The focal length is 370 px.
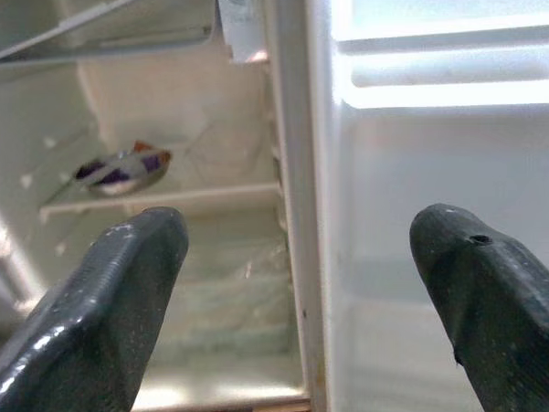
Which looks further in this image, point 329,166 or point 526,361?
point 329,166

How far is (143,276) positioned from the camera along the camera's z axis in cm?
7.4

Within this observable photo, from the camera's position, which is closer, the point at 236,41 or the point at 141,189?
the point at 236,41

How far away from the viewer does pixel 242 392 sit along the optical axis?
25.66 inches

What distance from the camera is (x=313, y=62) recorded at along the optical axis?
0.882 feet

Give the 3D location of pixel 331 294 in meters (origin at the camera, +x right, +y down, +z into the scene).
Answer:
(0.059, 0.093, 0.390)

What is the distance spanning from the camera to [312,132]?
0.303m

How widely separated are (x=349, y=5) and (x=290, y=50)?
0.173 ft

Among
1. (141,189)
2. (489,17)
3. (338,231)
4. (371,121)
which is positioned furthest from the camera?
(141,189)

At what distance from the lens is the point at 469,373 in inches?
3.09

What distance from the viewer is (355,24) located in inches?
10.14

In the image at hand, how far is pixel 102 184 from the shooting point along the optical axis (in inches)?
23.07

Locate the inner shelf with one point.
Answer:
[164, 197]

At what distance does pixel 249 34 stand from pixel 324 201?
185mm

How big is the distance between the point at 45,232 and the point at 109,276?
2.001 feet

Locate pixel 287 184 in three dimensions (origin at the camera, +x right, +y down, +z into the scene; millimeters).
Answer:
(11, -19, 345)

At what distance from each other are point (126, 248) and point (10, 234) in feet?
1.859

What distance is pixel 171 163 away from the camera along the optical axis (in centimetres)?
67.9
